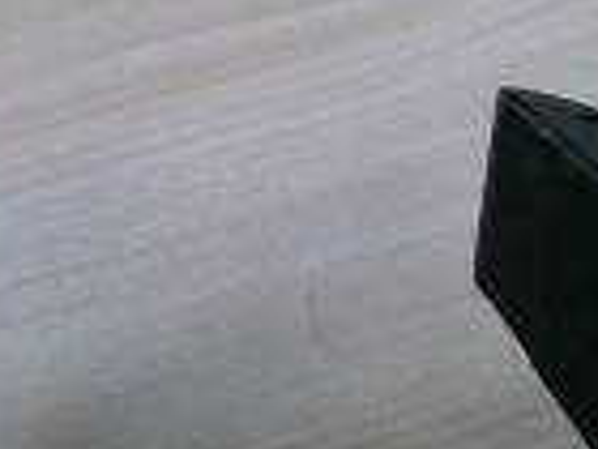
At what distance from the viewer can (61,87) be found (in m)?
0.149

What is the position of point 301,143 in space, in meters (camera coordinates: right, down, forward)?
(0.000, -0.013, 0.149)

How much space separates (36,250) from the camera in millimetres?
137

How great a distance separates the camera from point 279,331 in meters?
0.136

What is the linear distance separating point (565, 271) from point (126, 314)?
0.212 ft

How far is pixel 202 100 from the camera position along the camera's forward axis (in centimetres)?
15.0

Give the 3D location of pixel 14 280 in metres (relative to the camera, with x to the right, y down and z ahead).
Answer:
(-0.042, 0.008, 0.134)

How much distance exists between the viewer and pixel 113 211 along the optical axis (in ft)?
0.461

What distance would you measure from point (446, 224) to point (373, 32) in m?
0.037

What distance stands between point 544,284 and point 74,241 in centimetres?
7.0

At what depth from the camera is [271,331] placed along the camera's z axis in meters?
0.135

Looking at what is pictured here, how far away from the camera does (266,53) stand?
0.511 feet

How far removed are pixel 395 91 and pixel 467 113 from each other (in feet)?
0.040

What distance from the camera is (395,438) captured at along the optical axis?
0.131m

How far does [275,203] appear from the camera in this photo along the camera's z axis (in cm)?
14.4

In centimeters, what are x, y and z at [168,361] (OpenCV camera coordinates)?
(-1.9, 1.9, 13.2)

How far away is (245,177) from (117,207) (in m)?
0.021

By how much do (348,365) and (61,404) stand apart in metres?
0.040
